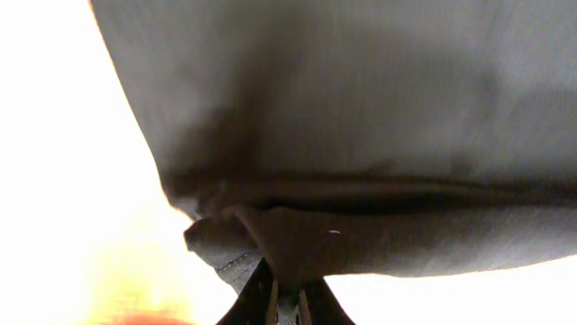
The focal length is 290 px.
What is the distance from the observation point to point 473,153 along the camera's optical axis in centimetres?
16.3

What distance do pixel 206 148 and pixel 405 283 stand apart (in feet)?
0.524

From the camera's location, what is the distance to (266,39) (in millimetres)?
136

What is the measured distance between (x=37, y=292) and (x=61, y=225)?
2.92 inches

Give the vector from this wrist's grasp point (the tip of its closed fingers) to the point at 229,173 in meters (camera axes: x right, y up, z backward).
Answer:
(-0.034, 0.028, -0.076)

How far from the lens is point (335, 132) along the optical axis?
0.161m

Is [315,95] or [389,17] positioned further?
[315,95]

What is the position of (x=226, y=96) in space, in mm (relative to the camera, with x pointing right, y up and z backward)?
(-32, 34, -150)

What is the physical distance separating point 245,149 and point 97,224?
11.1 cm

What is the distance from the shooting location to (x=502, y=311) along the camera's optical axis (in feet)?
0.697

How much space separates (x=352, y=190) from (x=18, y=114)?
0.619 ft

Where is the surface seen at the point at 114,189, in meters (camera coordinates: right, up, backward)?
(-0.105, -0.016, -0.175)

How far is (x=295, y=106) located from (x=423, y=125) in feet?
0.231

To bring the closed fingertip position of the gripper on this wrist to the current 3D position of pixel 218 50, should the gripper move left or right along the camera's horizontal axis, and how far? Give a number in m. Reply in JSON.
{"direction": "left", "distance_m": 0.032}

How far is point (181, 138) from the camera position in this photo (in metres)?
0.162

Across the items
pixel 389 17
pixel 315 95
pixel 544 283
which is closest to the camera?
pixel 389 17

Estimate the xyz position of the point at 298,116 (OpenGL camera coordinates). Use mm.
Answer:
(5, 25, -157)

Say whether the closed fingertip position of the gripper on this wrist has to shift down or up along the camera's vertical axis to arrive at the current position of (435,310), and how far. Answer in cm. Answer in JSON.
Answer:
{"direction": "down", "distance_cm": 7.4}

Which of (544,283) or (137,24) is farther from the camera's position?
(544,283)

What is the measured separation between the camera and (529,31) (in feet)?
0.434

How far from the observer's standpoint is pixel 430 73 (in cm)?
14.7

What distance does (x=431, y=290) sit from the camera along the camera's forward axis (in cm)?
20.3

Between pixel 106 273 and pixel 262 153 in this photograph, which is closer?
pixel 262 153

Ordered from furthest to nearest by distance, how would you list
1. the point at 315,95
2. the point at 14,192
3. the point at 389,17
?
the point at 14,192 > the point at 315,95 > the point at 389,17

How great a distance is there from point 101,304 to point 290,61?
226 millimetres

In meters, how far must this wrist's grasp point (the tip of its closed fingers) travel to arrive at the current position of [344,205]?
0.087

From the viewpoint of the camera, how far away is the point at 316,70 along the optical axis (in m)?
0.145
